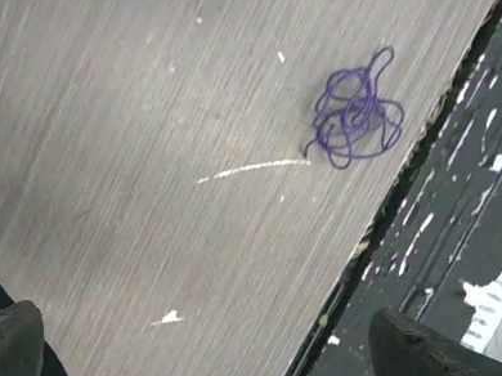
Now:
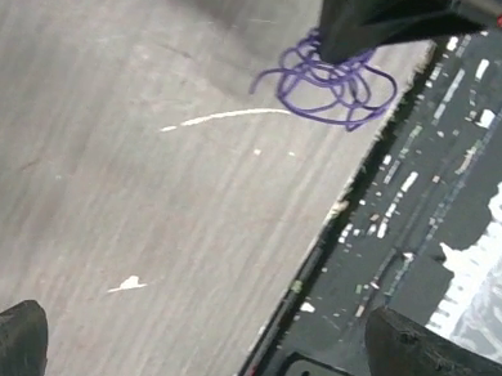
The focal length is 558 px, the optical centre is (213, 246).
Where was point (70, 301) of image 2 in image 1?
[117, 333]
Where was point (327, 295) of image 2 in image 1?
[352, 328]
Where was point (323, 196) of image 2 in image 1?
[345, 237]
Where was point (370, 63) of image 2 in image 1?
[383, 117]
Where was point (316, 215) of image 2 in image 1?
[339, 255]
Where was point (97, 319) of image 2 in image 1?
[140, 350]
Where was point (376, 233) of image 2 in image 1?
[396, 271]
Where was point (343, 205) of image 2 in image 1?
[364, 245]
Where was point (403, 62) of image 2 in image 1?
[415, 114]
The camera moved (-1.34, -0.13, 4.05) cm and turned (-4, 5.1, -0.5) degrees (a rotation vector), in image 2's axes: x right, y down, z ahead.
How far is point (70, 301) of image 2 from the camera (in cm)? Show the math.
Match in image 1: (117, 333)
Lens distortion: small
With the camera's turn undone = (117, 333) rotated by (4, -5.1, 0.5) degrees = (65, 294)
Shift in y = 294 − 301 = -7 px, too small to triangulate
Depth ≈ 34.5 cm
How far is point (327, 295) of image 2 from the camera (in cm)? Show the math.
Match in image 1: (352, 328)
Lens distortion: small
With the camera's turn undone = (352, 328) rotated by (4, -5.1, 0.5) degrees = (299, 288)
Shift in x = 299 − 327 = -28 px
Pixels from centre = 299 − 213 = 86 px
Depth = (focal length × move right − pixels from centre × move ahead) / shift = (558 × (-1.34) − 86 × 4.05) / (-28) = (-747.72 − 348.3) / (-28) = -1096.02 / (-28) = 39.1 cm
